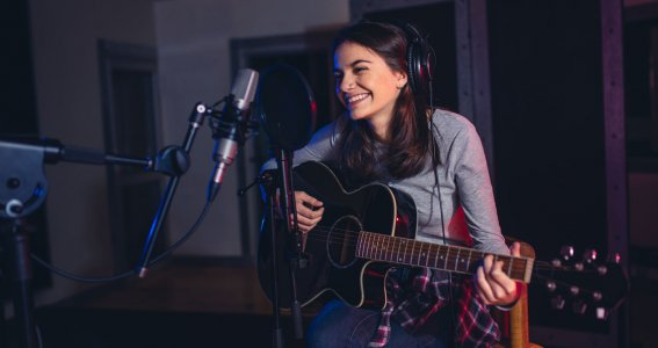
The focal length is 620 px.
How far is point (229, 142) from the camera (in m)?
1.40
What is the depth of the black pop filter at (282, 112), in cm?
151.8
